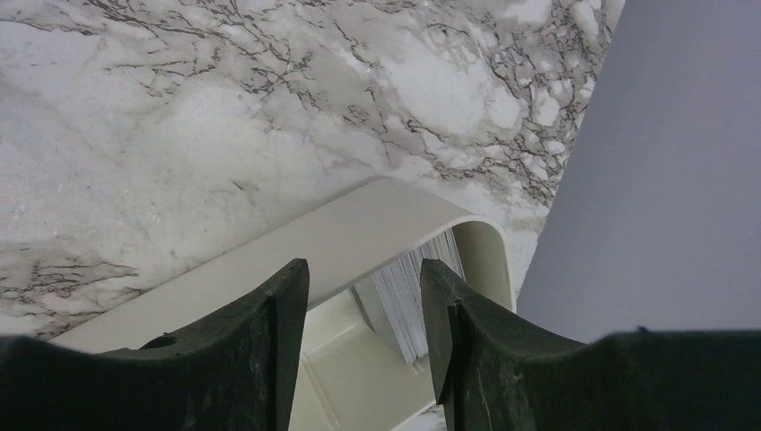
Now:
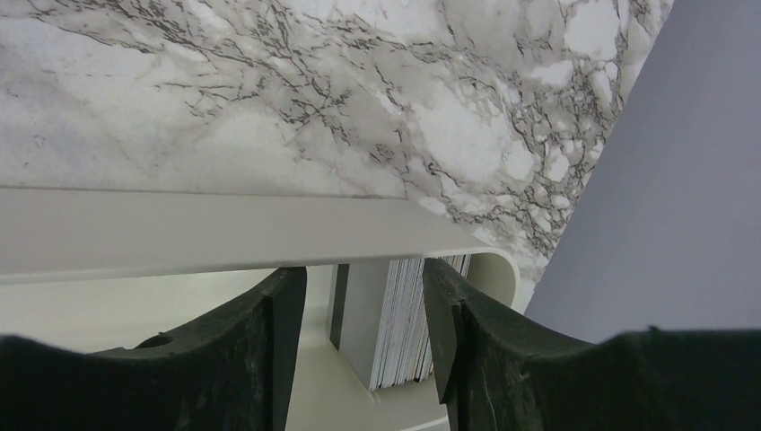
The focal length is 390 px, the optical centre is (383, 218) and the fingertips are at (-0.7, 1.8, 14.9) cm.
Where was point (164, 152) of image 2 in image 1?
[128, 137]
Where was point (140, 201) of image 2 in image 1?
[109, 189]
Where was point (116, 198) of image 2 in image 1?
[85, 189]
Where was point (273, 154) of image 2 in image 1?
[241, 128]
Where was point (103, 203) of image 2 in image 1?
[71, 194]
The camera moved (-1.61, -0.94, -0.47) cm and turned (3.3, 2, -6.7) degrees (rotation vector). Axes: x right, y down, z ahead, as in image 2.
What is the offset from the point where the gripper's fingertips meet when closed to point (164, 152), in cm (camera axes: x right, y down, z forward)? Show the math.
Same point in image 1: (128, 137)
Lens distortion: small
Corrected for the turn = (128, 137) rotated by (-3.3, -2, 6.7) degrees = (122, 128)
Parallax in x = 122 − 164 = -42 px
Pixels from centre = 122 − 383 = -261 px
Depth = (focal length × move right − pixels from centre × move ahead) ÷ parallax = (390 × (-1.61) − (-261) × (-0.47)) ÷ (-42) = (-627.9 − 122.67) ÷ (-42) = -750.57 ÷ (-42) = 17.9 cm
Right of the camera = (x − centre x) × depth ÷ focal length = (164 − 383) × 17.9 ÷ 390 = -10.1 cm
Down from the camera = (y − centre y) × depth ÷ focal length = (152 − 218) × 17.9 ÷ 390 = -3.0 cm
Offset = (right, down, depth) − fingertips = (-10.1, -3.0, 17.9) − (-0.7, 1.8, 14.9) = (-9.4, -4.8, 3.0) cm
Is that point where the fingertips would close? no
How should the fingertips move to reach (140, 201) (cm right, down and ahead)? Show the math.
Same point in image 1: (109, 189)
Lens distortion: small
Corrected for the turn = (109, 189) rotated by (-3.3, -2, 6.7) degrees = (94, 178)
Parallax in x = 94 − 140 = -46 px
Pixels from centre = 94 − 383 = -289 px
Depth = (focal length × move right − pixels from centre × move ahead) ÷ parallax = (390 × (-1.61) − (-289) × (-0.47)) ÷ (-46) = (-627.9 − 135.83) ÷ (-46) = -763.73 ÷ (-46) = 16.6 cm
Right of the camera ≈ -10.5 cm
Down from the camera ≈ -0.7 cm
Offset = (right, down, depth) − fingertips = (-10.5, -0.7, 16.6) − (-0.7, 1.8, 14.9) = (-9.8, -2.5, 1.7) cm
Is that point where the fingertips would close? no
